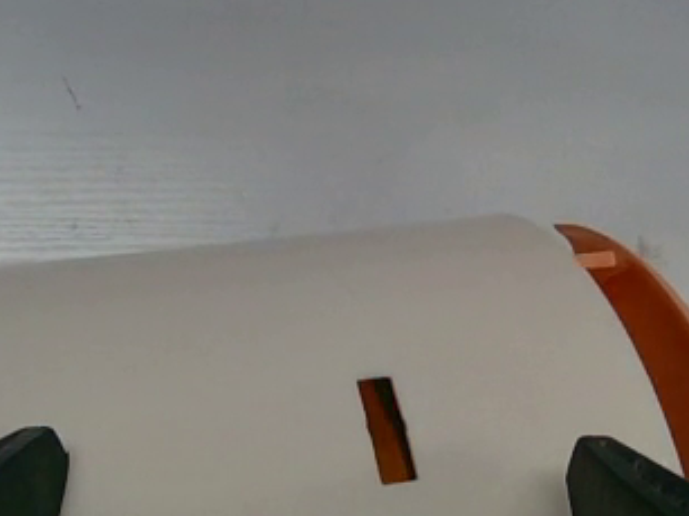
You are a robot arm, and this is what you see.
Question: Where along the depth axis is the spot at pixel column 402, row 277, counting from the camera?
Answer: 8in

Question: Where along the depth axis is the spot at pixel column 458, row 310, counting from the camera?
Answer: 8in

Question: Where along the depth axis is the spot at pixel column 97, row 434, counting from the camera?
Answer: 6in

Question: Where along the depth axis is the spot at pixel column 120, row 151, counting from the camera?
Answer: 16in

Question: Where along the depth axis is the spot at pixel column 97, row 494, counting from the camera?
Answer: 6in

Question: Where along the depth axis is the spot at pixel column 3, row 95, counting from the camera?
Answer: 16in

